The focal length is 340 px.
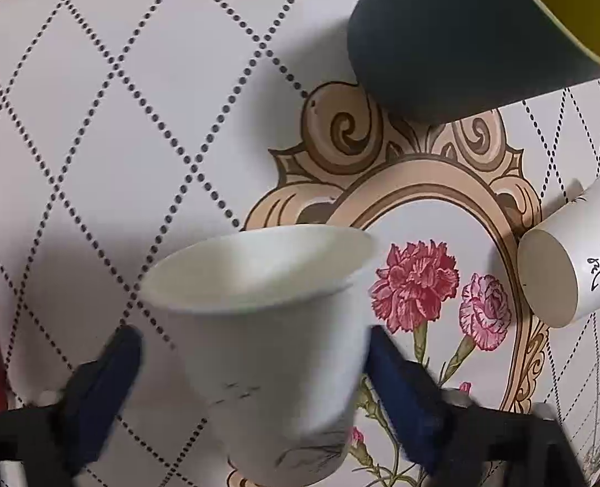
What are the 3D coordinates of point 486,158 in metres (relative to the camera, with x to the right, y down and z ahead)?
(0.108, -0.047, 0.169)

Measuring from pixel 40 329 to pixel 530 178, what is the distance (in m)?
0.307

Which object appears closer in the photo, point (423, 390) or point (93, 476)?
point (423, 390)

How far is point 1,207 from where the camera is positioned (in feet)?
0.441

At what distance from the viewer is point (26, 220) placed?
138 mm

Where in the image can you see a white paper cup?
(270, 347)

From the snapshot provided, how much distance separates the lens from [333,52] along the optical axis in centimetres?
15.1

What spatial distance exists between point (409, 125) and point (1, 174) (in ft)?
0.741

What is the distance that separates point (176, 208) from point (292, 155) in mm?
60

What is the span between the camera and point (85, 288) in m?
0.148

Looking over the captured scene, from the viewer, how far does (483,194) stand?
0.171 meters

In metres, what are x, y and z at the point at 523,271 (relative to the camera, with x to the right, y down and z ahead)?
(0.133, 0.017, 0.168)

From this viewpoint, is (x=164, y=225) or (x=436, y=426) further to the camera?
(x=164, y=225)

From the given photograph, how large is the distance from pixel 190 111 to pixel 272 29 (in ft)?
0.197

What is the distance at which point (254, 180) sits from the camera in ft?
0.503

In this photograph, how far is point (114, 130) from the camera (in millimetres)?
141

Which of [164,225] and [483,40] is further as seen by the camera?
[164,225]

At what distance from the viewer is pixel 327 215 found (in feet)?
0.526
